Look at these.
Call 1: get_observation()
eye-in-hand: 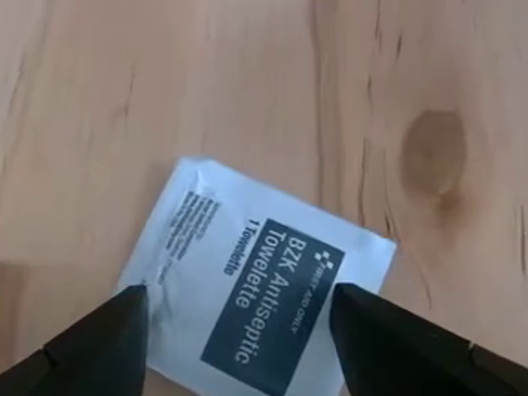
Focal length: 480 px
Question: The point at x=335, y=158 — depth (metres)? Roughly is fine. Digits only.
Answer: 0.13

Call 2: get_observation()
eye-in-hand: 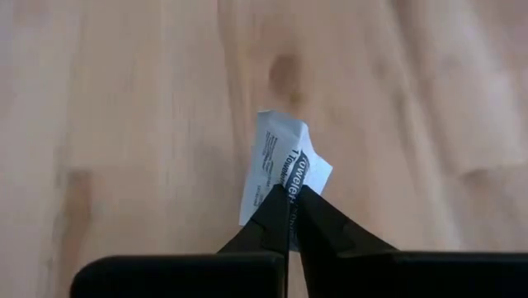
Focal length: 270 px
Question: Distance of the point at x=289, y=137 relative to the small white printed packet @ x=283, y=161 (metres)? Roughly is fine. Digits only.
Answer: 0.01

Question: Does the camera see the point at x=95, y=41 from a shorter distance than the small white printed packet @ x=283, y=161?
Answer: no

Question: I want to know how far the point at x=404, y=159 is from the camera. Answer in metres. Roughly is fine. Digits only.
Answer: 0.13

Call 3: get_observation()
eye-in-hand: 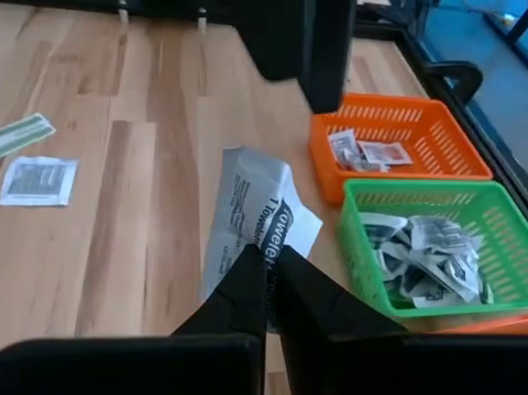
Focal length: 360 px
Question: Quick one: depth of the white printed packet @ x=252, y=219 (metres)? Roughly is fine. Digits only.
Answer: 0.10

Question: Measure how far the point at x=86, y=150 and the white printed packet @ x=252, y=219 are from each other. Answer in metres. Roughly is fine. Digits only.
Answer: 0.29

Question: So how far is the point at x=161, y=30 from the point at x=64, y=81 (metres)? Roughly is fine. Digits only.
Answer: 0.16

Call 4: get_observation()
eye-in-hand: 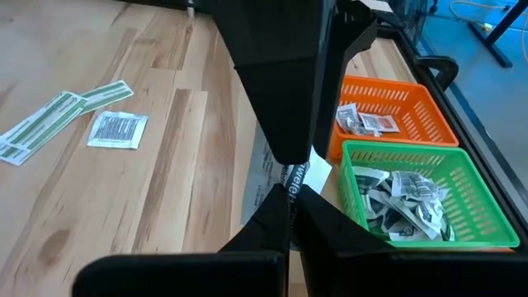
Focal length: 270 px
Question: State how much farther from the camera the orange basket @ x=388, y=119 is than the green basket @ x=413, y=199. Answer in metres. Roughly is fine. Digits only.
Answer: 0.13

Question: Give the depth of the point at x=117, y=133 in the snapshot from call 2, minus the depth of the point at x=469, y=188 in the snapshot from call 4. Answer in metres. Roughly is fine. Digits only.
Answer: -0.16

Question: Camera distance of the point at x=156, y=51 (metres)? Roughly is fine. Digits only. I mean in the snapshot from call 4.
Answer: 0.41

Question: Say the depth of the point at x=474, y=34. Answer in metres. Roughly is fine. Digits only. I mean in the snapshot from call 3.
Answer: 2.79

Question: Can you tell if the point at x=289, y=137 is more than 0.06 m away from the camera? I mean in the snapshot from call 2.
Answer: yes

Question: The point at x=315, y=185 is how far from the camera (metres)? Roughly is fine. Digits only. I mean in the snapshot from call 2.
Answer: 0.11

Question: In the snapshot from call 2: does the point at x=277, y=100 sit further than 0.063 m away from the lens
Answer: yes

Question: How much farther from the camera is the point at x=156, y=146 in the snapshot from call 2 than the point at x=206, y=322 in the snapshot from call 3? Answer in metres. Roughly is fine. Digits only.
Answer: 0.07

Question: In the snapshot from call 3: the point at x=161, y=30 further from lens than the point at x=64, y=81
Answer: yes

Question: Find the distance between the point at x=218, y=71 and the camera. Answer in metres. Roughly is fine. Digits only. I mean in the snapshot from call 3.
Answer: 0.45

